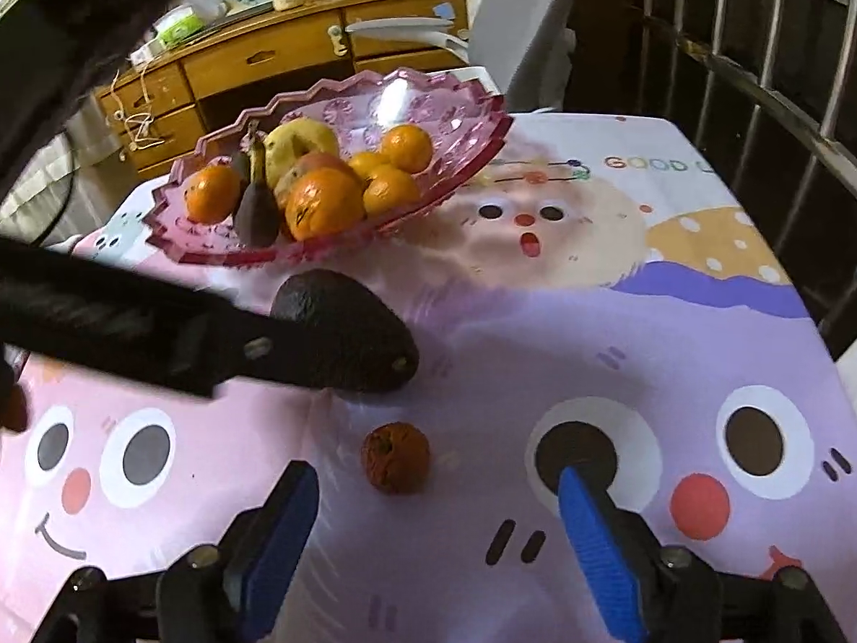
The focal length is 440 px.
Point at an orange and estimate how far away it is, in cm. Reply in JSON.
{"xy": [406, 145], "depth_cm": 30.3}
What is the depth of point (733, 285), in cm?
24.8
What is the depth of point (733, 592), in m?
0.062
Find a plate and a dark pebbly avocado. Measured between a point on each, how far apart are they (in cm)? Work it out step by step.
Plate: pixel (466, 123), depth ≈ 31.1 cm
Dark pebbly avocado: pixel (366, 344), depth ≈ 20.1 cm
Offset in the image plane ≈ 18.3 cm
Depth offset = 31.1 - 20.1 = 11.0 cm
Distance = √(offset in the image plane² + depth offset²) = √(18.3² + 11.0²) = 21.4 cm
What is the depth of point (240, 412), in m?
0.234
